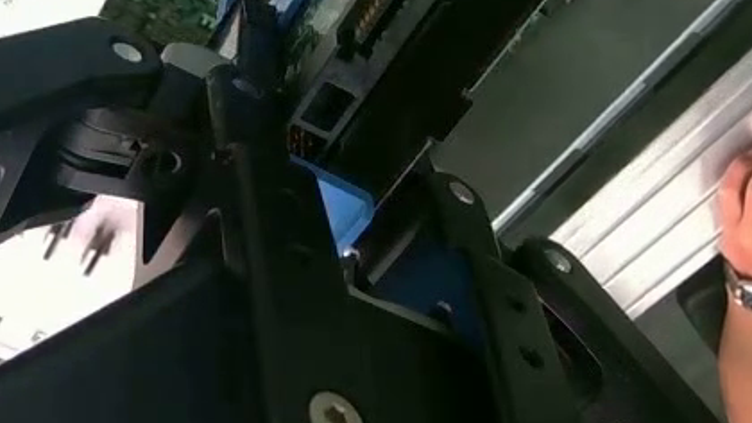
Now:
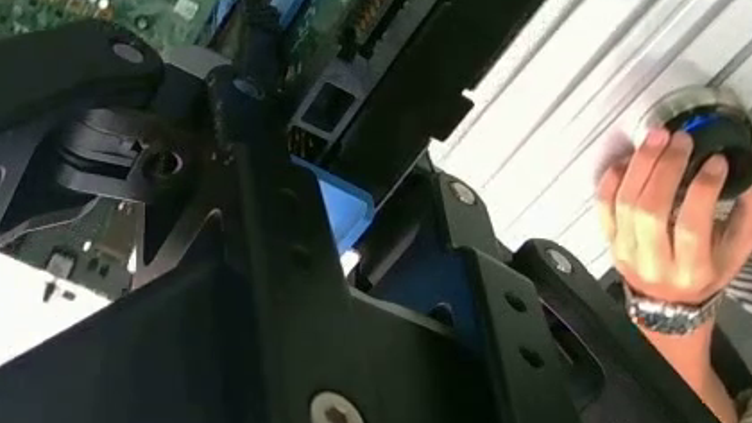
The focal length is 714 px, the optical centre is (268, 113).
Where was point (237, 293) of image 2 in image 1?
on the gripper
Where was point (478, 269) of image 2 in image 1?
on the gripper
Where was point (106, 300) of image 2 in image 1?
hidden
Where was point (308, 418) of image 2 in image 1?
on the gripper
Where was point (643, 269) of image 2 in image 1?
out of view
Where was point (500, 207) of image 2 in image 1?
[625, 197]
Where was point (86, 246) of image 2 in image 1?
hidden
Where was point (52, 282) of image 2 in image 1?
hidden
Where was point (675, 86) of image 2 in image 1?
out of view
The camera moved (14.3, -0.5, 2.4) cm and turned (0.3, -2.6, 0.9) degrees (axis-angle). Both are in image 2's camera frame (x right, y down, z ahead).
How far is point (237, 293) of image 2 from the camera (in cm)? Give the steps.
Same point in image 1: it moves with the camera, so can't triangulate
Depth by eye ≈ 7.7 cm
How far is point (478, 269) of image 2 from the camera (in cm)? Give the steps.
Same point in image 1: it moves with the camera, so can't triangulate
Depth by eye ≈ 9.7 cm
